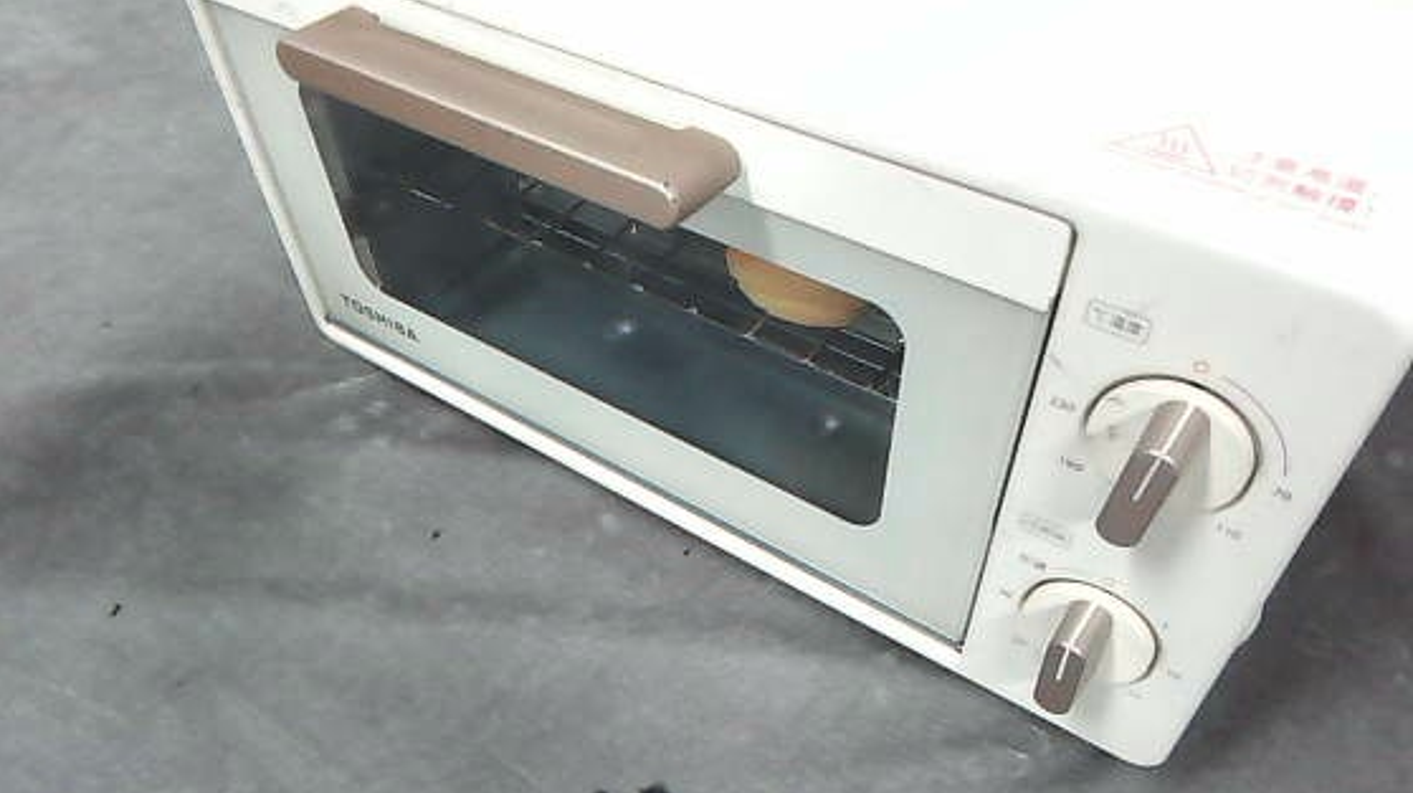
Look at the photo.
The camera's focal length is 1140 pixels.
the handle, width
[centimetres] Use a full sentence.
From the image, the width of the handle is estimated at 2.5 centimetres.

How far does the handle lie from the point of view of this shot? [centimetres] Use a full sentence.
Relative to the camera, the handle sits at a depth of 28.5 centimetres.

